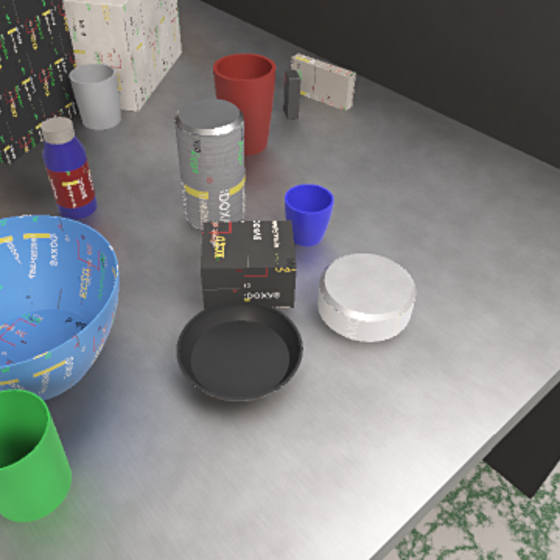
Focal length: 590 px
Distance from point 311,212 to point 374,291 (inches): 4 inches
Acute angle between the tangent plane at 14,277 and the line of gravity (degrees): 25 degrees
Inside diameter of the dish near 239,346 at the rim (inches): 4 inches
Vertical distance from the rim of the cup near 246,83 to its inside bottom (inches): 4 inches
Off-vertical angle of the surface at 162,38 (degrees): 0 degrees
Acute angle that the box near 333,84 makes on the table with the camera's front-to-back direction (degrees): 54 degrees
